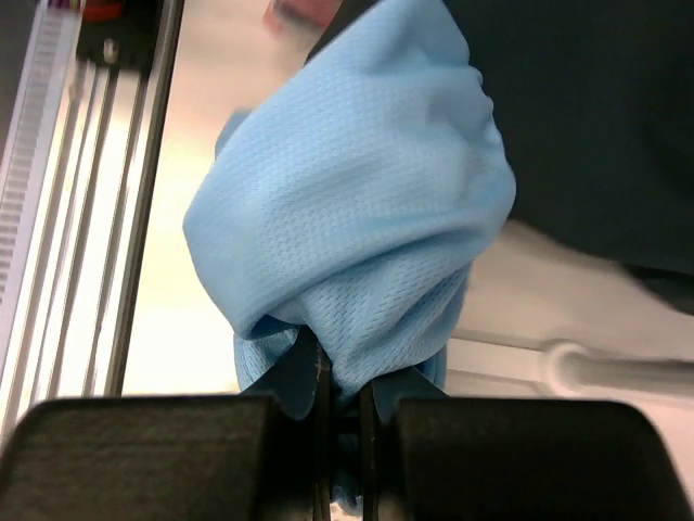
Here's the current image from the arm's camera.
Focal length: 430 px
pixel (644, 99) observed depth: 215 millimetres
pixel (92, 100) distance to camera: 433 millimetres
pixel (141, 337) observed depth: 403 millimetres
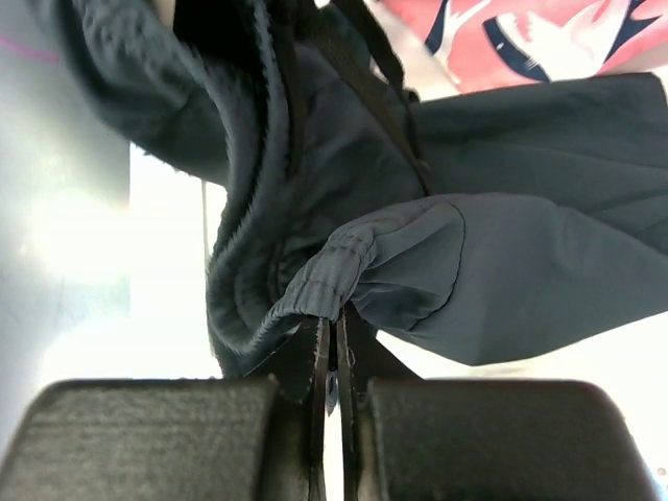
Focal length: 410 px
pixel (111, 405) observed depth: 33 millimetres
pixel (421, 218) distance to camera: 191 millimetres
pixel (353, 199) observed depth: 226 millimetres
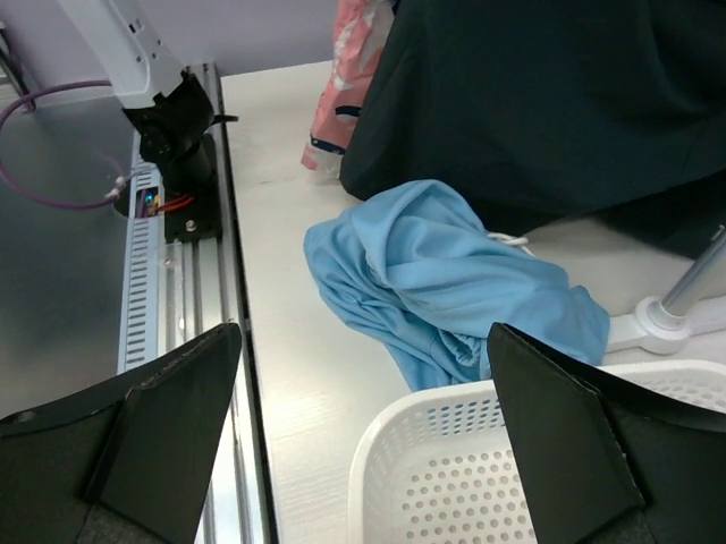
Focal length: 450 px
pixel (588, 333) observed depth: 407 millimetres
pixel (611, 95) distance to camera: 372 millimetres
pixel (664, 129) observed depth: 400 millimetres
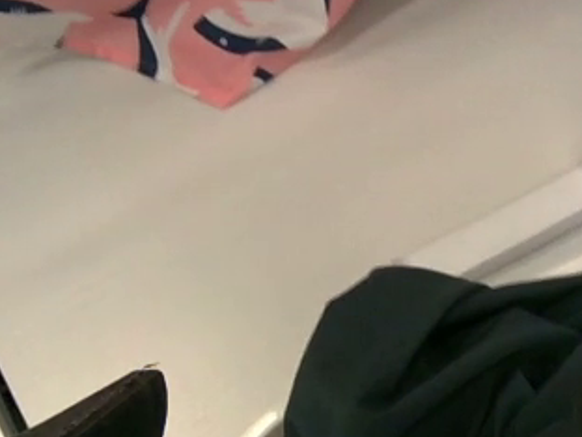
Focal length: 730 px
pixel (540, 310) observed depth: 352 millimetres
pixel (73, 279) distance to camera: 496 millimetres
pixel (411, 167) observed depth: 511 millimetres
